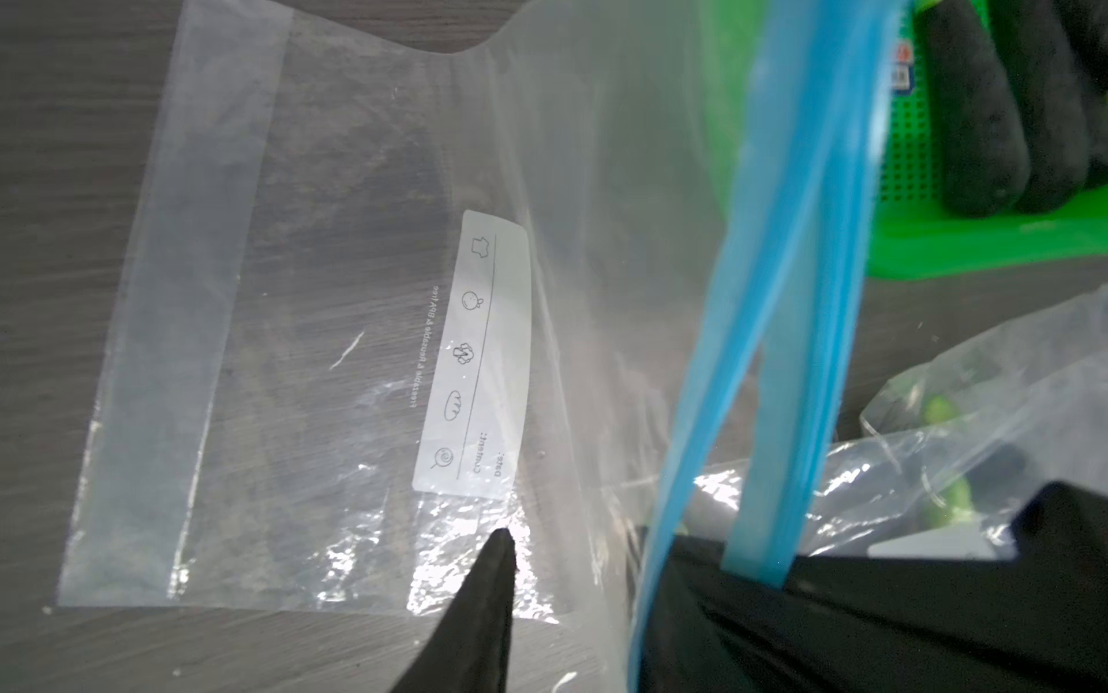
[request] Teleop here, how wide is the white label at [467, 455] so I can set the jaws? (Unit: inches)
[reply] 1.9 inches.
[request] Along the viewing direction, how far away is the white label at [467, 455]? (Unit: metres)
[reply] 0.203 metres.
